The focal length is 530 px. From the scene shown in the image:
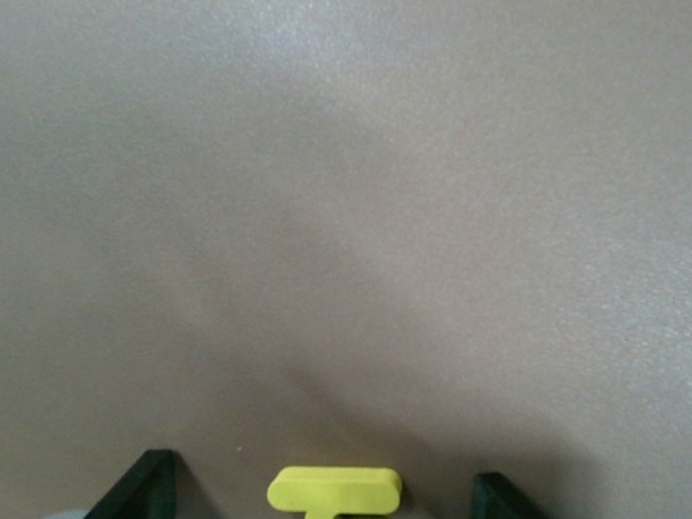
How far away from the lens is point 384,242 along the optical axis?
5.14 inches

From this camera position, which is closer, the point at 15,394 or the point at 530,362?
the point at 530,362

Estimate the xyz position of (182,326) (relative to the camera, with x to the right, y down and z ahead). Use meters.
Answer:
(-0.043, 0.018, 0.140)

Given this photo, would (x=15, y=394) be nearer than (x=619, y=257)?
No

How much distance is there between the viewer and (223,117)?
135 mm

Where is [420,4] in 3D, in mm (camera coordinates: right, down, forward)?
(18, -60, 126)

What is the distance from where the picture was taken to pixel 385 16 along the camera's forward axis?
0.419 feet

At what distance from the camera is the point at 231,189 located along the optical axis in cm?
13.6

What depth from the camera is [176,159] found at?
0.137 metres

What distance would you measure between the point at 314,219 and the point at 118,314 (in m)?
0.059

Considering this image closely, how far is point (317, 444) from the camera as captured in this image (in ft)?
0.447

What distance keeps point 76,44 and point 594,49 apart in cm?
12.8

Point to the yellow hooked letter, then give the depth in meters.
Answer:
(339, 515), 0.132 meters

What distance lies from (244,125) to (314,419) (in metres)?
0.077

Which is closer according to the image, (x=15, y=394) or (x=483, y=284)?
(x=483, y=284)

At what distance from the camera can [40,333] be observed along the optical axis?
0.146 meters

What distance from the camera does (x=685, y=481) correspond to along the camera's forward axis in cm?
12.3
